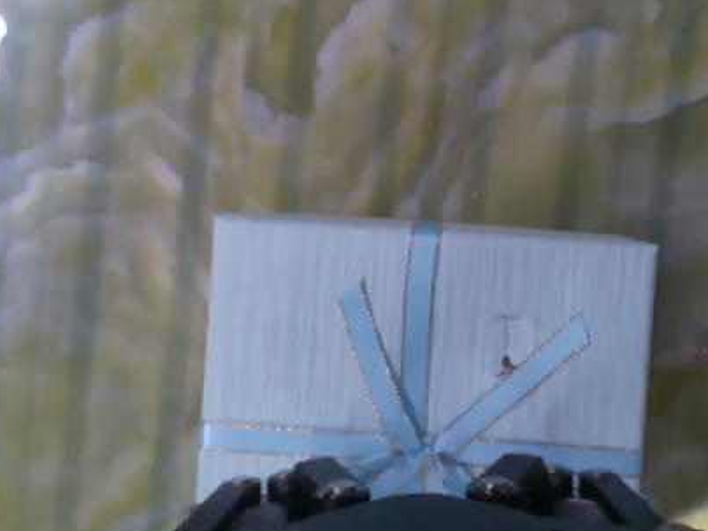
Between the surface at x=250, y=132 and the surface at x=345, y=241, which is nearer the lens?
The surface at x=345, y=241.

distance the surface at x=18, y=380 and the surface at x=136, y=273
Around 0.065 meters.

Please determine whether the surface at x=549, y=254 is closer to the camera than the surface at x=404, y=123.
Yes.

